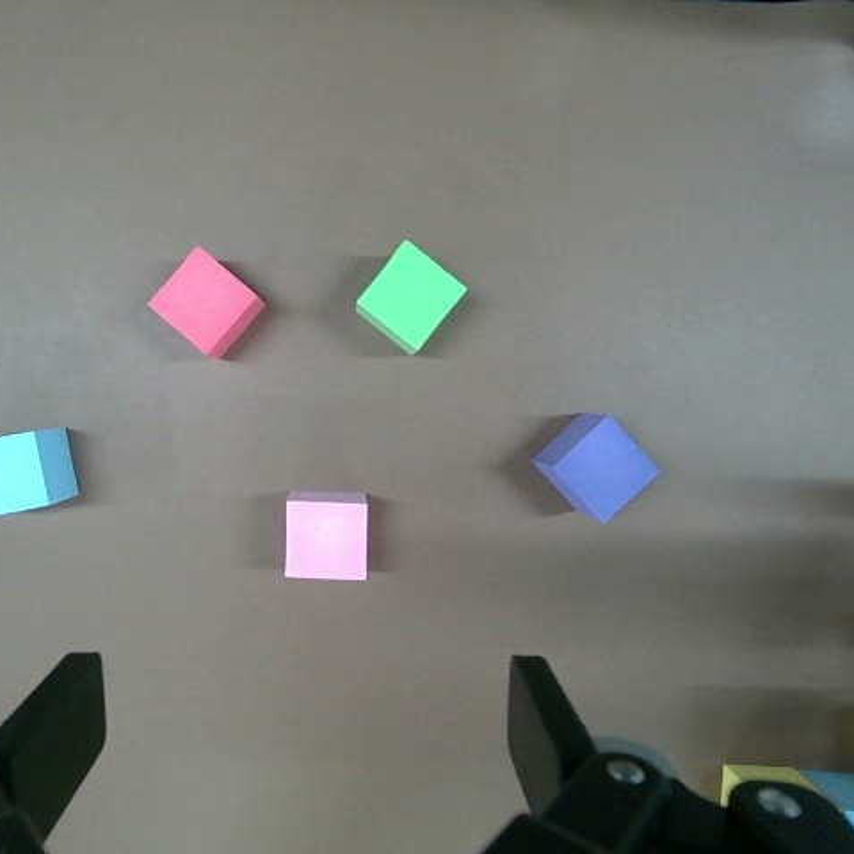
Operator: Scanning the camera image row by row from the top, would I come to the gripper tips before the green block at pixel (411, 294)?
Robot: No.
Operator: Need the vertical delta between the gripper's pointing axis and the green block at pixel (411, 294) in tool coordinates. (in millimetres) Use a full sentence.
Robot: The up/down move of the end effector in its own frame that lines it up with the green block at pixel (411, 294) is 136 mm up.
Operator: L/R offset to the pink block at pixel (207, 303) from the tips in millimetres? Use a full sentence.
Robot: The sideways correction needed to align the end effector with the pink block at pixel (207, 303) is 97 mm to the left.
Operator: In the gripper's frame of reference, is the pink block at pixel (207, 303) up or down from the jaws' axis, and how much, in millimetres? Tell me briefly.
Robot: Move 129 mm up.
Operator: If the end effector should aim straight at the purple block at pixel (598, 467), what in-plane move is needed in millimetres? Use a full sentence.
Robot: Depth aside, aligning with the purple block at pixel (598, 467) needs a move of 201 mm to the right and 5 mm up.
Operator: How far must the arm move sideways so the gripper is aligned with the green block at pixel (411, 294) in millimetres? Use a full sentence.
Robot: The lateral shift required before the jaws line up with the green block at pixel (411, 294) is 57 mm to the right.
